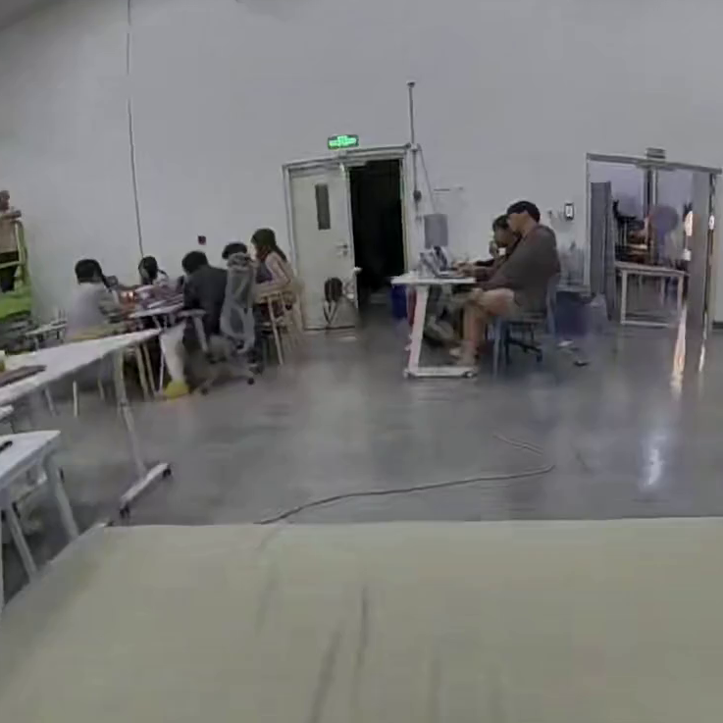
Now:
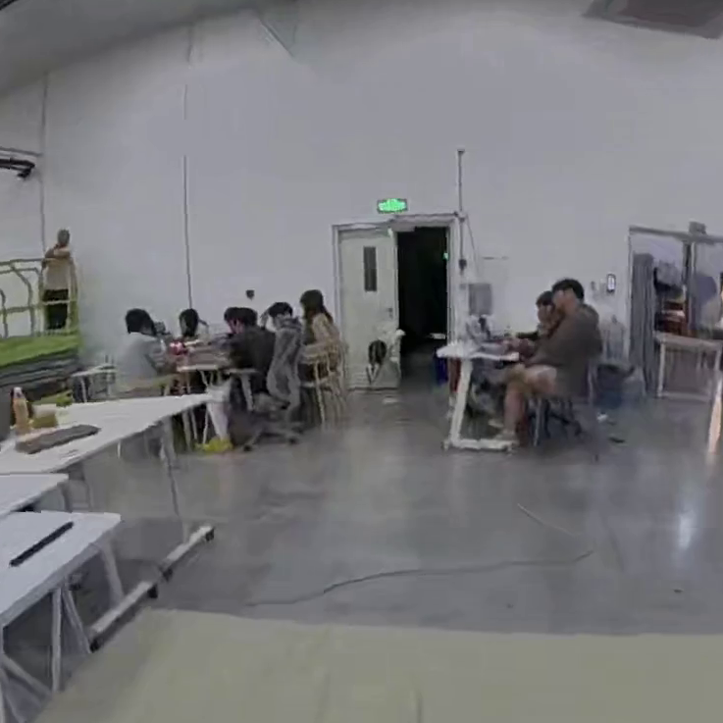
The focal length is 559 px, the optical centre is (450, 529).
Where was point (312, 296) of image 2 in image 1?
[264, 235]
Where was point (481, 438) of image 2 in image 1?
[441, 365]
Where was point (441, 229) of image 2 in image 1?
[394, 161]
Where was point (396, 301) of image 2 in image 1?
[351, 238]
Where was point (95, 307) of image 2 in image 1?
[45, 265]
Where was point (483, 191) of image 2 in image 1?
[434, 124]
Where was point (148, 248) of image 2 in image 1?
[96, 204]
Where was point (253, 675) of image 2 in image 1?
[195, 576]
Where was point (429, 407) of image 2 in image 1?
[388, 342]
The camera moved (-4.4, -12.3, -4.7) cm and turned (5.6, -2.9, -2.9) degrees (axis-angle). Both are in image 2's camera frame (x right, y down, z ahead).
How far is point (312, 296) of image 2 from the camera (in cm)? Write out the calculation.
In image 1: (264, 235)
Lens distortion: too large to triangulate
Estimated depth ≈ 499.3 cm
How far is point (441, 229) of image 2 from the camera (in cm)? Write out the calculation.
In image 1: (394, 161)
Lens distortion: too large to triangulate
Estimated depth ≈ 596.2 cm
